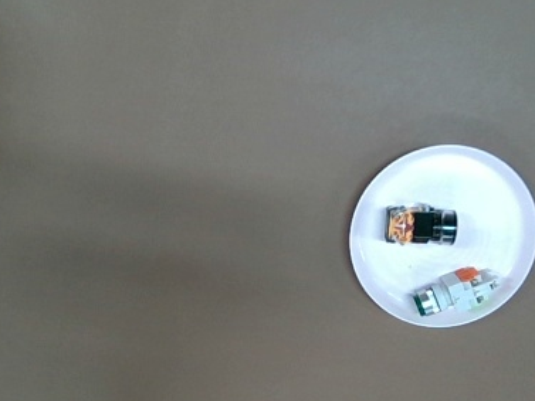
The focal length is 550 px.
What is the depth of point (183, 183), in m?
0.564
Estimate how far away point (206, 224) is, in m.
0.574
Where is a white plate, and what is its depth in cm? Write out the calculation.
Location: (459, 179)
Opposite edges: (378, 302), (511, 168)
Apparent size = √((511 − 378)² + (302 − 168)²) = 189 px
Physical size ≈ 18.5 cm
Distance = focal length × physical size ÷ apparent size = 550 × 18.5 ÷ 189 = 53.8 cm
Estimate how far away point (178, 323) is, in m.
0.602
